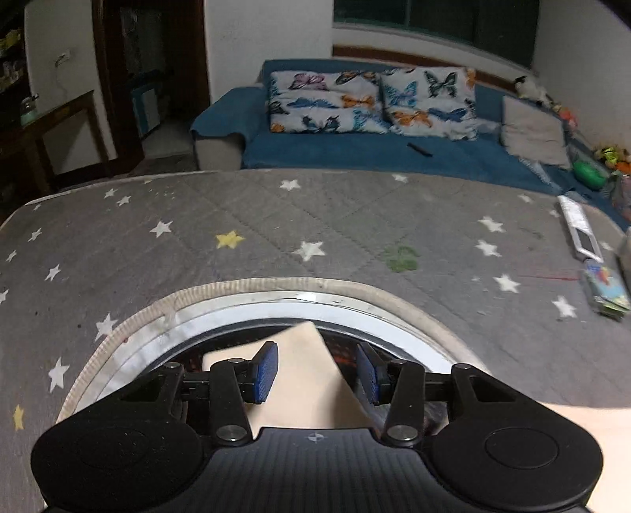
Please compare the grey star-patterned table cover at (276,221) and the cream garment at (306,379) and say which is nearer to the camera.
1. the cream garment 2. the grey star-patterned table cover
1
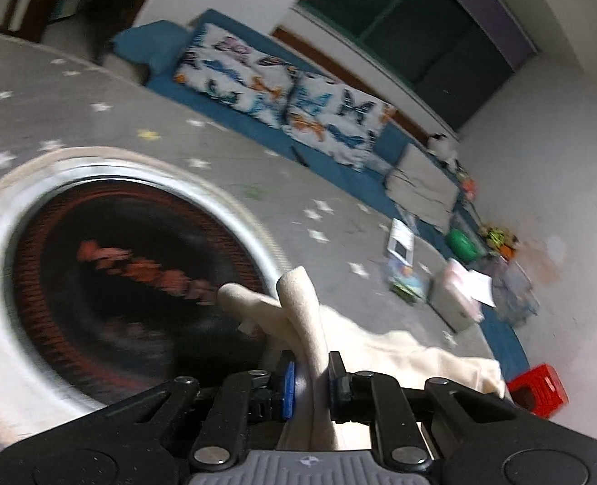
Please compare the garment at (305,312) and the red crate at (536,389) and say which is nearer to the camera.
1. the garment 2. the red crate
1
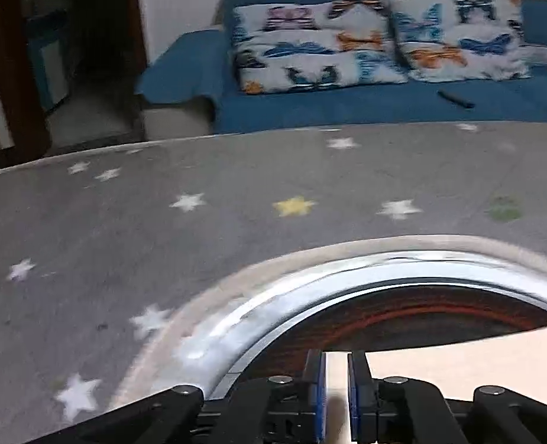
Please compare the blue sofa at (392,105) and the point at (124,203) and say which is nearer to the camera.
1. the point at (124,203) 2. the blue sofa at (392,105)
1
